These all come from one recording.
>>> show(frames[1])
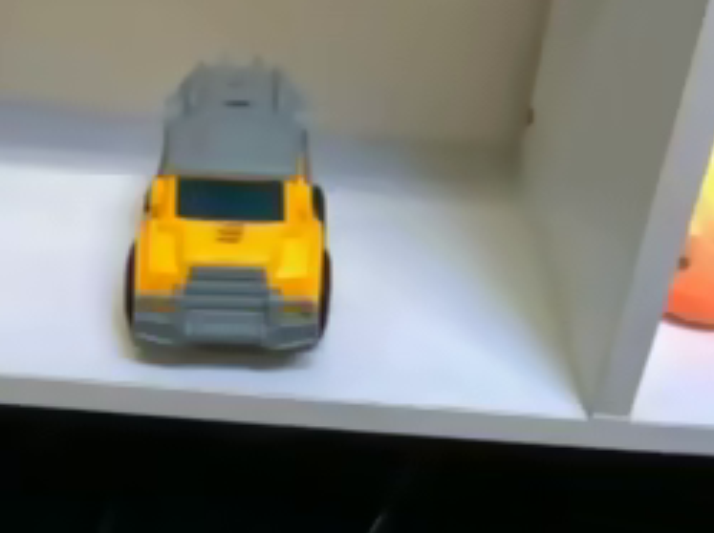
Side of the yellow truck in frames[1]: left.
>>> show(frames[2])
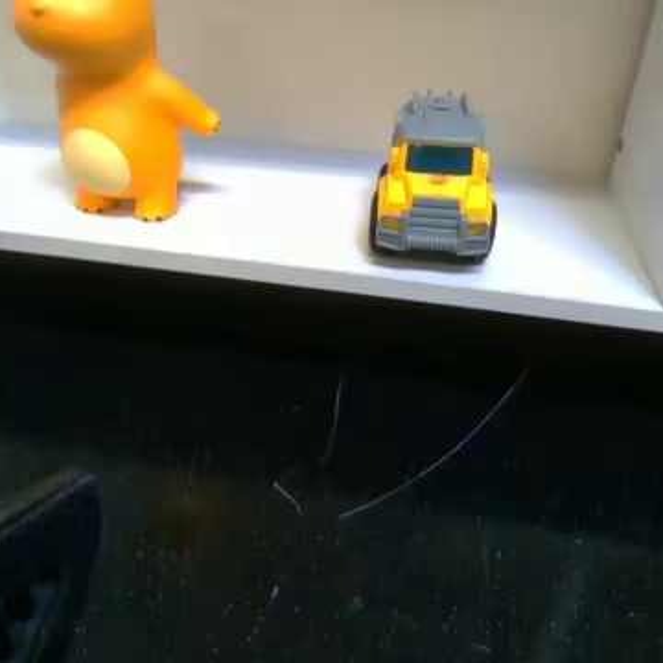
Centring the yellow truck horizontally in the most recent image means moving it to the left.
